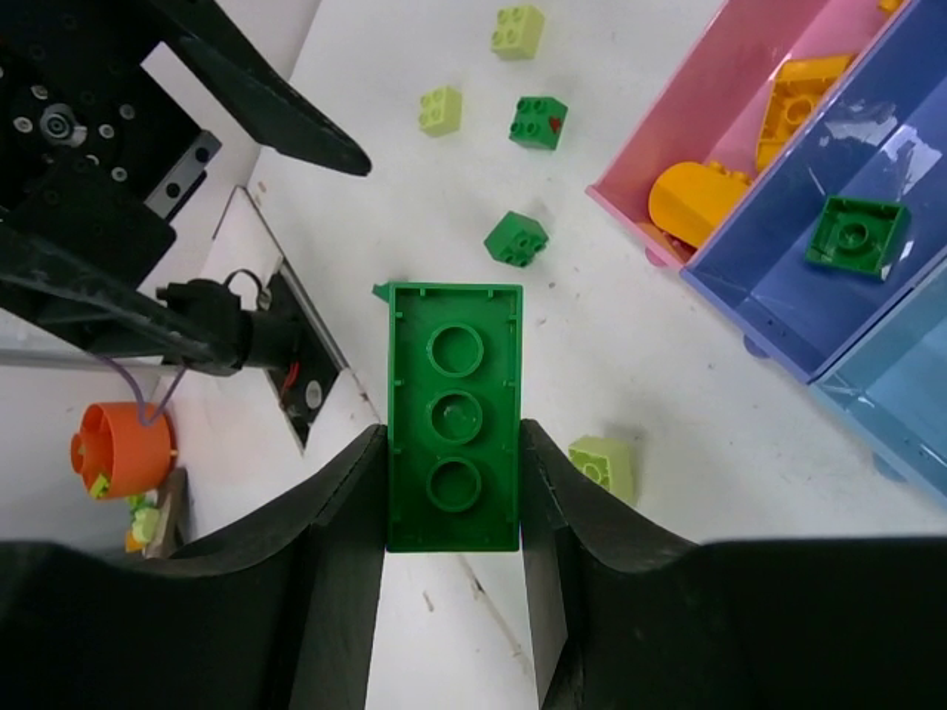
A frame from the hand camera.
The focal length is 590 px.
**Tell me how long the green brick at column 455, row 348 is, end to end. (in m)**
0.062 metres.

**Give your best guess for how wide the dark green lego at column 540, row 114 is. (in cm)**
3.4 centimetres.

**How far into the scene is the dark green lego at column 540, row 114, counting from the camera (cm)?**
41.1 centimetres.

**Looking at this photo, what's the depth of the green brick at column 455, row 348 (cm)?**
14.0 centimetres.

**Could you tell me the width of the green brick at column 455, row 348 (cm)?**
3.0 centimetres.

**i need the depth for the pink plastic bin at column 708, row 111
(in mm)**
311 millimetres.

